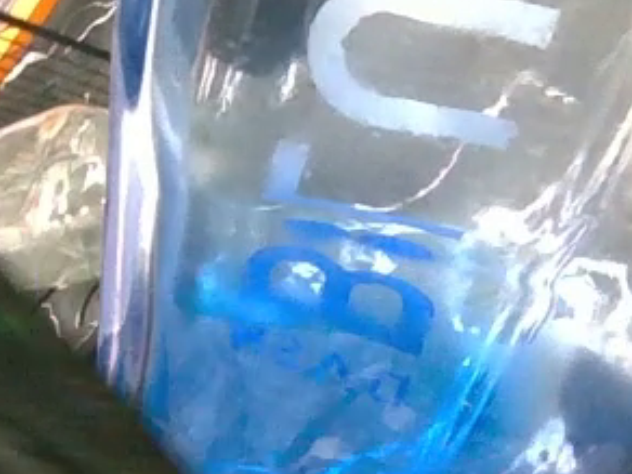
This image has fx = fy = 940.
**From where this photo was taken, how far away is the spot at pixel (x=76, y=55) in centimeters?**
45.8

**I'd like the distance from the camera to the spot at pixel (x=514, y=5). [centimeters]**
6.5

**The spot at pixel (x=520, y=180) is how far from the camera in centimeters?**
7.0

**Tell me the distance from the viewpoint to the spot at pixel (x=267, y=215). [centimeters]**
7.2

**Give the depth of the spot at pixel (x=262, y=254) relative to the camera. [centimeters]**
7.4

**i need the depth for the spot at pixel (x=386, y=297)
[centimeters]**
7.5

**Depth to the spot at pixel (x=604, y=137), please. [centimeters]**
6.8

